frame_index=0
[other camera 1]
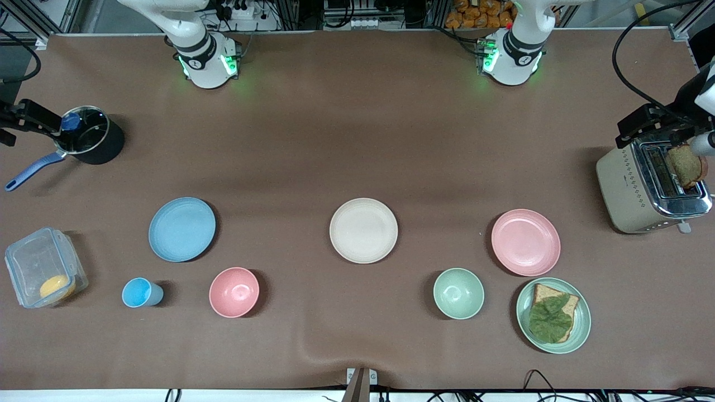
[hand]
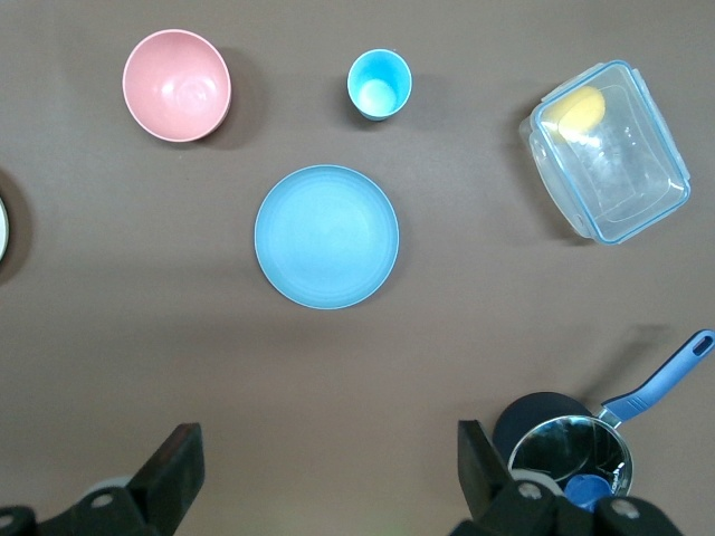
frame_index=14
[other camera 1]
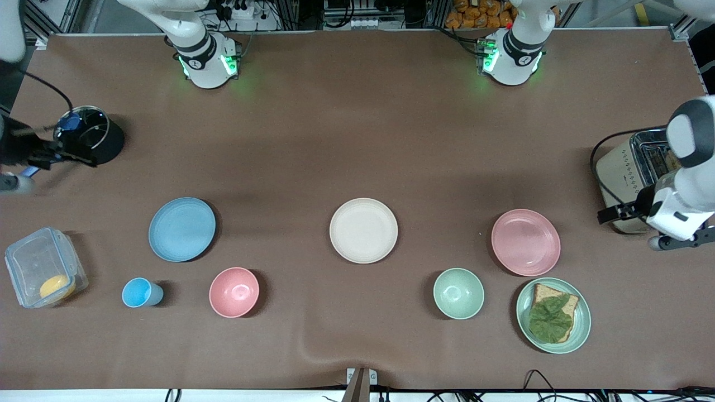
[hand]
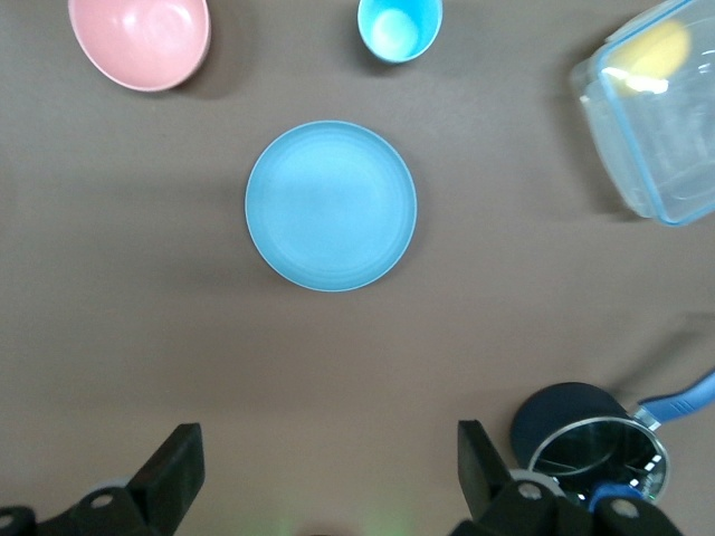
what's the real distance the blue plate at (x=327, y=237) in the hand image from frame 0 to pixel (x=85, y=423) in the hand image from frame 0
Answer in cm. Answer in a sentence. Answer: The blue plate at (x=327, y=237) in the hand image from frame 0 and pixel (x=85, y=423) in the hand image from frame 0 sit about 47.4 cm from each other.
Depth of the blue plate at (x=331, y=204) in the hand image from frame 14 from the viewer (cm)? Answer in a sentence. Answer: Relative to the camera, the blue plate at (x=331, y=204) in the hand image from frame 14 sits at a depth of 52.3 cm.
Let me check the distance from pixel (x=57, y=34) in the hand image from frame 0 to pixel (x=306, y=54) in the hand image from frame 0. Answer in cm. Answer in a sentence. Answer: distance from pixel (x=57, y=34) in the hand image from frame 0 to pixel (x=306, y=54) in the hand image from frame 0 is roughly 34.1 cm
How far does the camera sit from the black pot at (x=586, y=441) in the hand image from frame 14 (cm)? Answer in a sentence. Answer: From the look of it, the black pot at (x=586, y=441) in the hand image from frame 14 is 55.2 cm from the camera.
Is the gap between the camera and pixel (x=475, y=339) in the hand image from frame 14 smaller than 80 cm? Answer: Yes.
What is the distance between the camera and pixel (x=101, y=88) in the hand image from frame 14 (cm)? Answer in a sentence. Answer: From where the picture was taken, pixel (x=101, y=88) in the hand image from frame 14 is about 49.3 cm away.
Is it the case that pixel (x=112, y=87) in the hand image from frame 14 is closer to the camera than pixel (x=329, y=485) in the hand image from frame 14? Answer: Yes.
